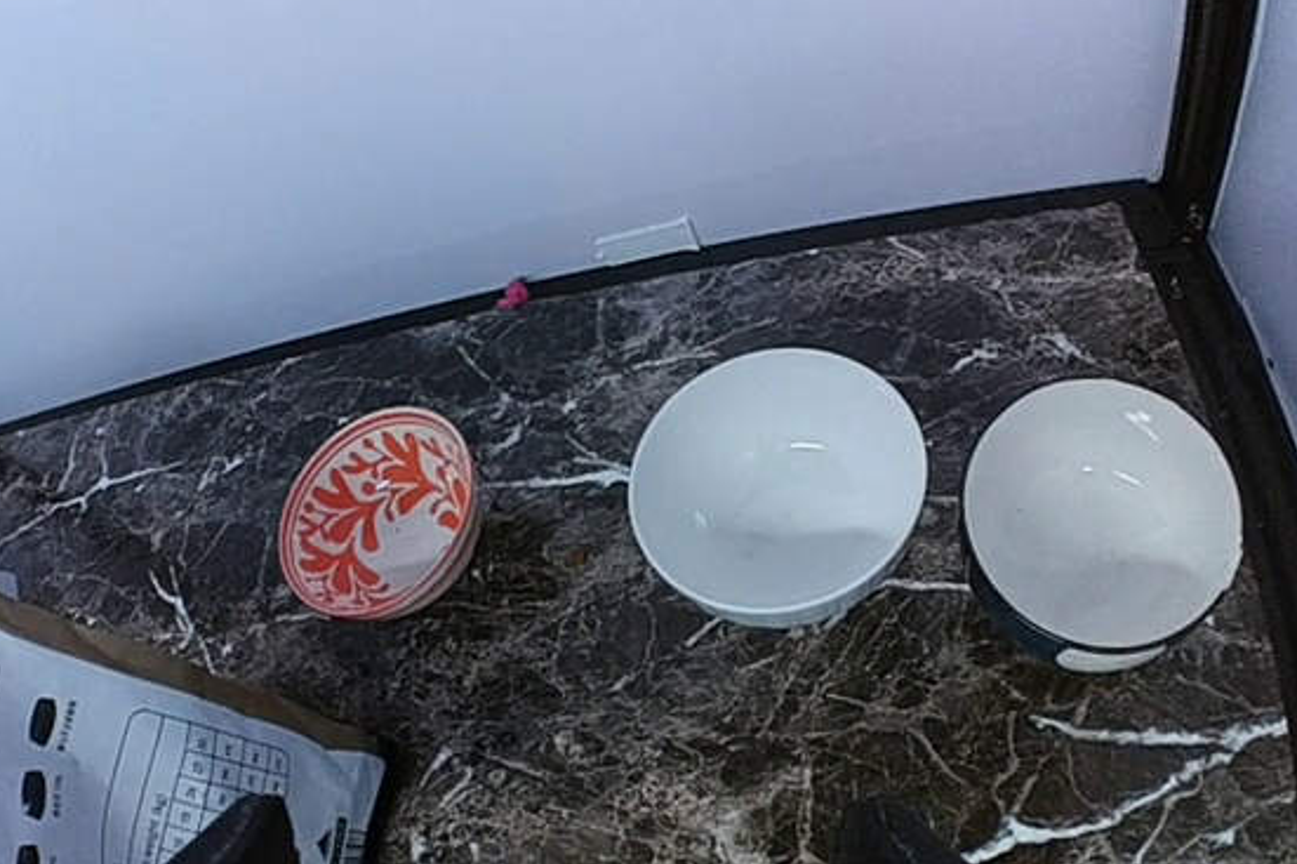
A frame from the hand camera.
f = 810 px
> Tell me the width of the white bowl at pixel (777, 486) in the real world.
I'd say 11.8 cm.
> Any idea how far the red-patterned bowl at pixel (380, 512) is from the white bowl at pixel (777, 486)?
Roughly 21.5 cm.
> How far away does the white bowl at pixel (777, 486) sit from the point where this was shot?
34.4 cm or so.
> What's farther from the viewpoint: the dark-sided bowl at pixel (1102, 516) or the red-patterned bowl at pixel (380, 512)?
The red-patterned bowl lies farther out.
